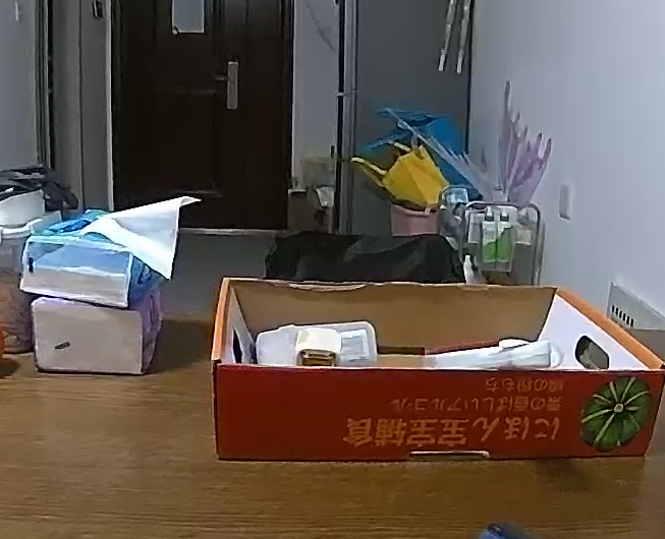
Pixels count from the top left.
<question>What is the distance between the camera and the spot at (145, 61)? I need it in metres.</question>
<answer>4.71 m</answer>
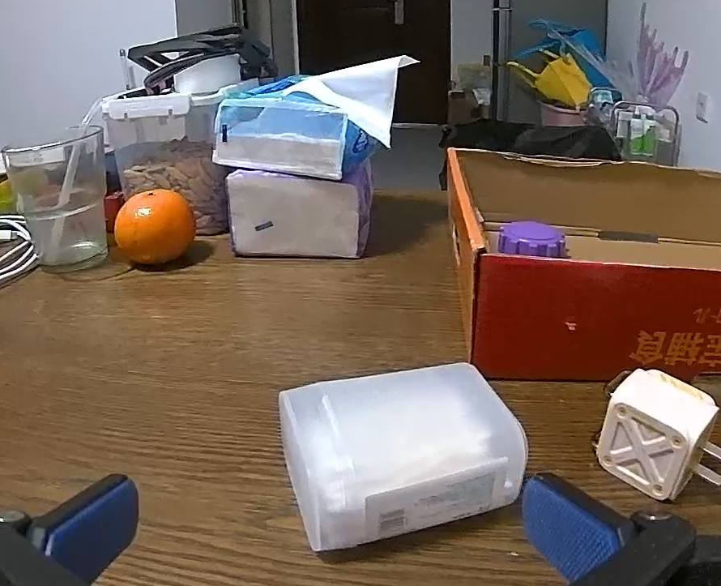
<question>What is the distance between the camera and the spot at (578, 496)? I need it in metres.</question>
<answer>0.12 m</answer>
